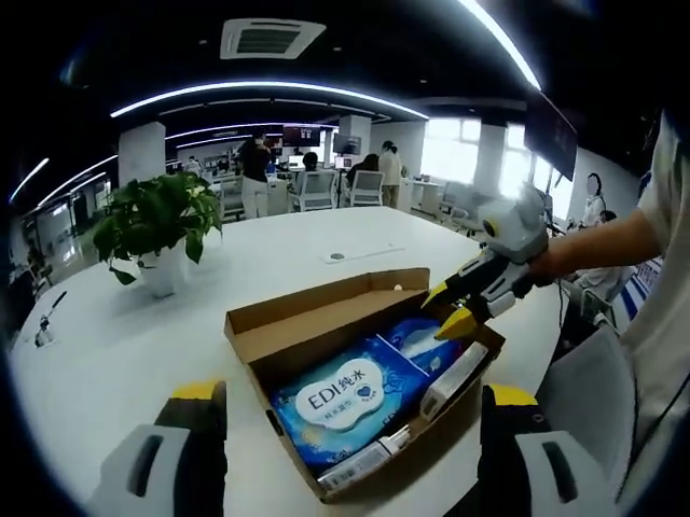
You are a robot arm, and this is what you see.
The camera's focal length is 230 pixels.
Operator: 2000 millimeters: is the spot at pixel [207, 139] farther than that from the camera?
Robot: yep
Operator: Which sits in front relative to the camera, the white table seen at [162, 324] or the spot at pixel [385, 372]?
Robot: the spot at pixel [385, 372]
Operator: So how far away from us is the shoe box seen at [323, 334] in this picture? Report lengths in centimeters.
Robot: 25.6 centimeters
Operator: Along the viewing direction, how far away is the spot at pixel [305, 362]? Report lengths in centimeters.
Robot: 25.3 centimeters
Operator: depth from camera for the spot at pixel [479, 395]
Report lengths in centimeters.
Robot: 27.3 centimeters
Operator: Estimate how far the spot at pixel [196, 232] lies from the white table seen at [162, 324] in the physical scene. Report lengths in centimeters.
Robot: 21.7 centimeters
